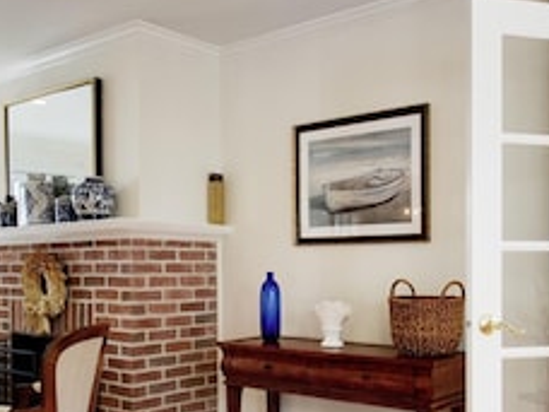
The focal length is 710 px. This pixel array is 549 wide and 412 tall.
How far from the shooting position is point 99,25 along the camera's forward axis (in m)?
3.91

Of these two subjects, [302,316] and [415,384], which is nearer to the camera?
[415,384]

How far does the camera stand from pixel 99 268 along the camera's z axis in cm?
383

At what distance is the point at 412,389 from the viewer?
9.24 ft

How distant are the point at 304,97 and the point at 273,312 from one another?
3.83ft

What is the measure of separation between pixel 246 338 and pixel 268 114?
125 cm

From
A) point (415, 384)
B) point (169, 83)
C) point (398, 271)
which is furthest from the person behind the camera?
point (169, 83)

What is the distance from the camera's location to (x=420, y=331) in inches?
115

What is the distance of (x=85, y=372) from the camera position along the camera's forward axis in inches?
113

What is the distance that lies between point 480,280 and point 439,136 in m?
1.17

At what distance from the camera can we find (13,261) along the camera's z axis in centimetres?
442

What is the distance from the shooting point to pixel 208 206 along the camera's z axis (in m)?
4.13

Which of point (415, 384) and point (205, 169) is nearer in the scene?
point (415, 384)

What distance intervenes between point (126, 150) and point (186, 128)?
0.39m

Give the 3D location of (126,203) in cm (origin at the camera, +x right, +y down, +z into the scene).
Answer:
(-81, 0, 386)

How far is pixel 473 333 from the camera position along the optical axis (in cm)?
229

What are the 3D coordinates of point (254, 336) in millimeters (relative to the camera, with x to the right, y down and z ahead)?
(-117, 736, 3900)

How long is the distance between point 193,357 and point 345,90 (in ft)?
5.55

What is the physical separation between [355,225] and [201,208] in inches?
39.1

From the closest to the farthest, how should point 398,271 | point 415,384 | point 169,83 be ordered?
point 415,384 < point 398,271 < point 169,83

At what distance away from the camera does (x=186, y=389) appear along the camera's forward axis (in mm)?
3926

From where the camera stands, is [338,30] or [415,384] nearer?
[415,384]

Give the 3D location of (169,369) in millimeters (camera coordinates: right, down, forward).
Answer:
(-583, 917, 3846)
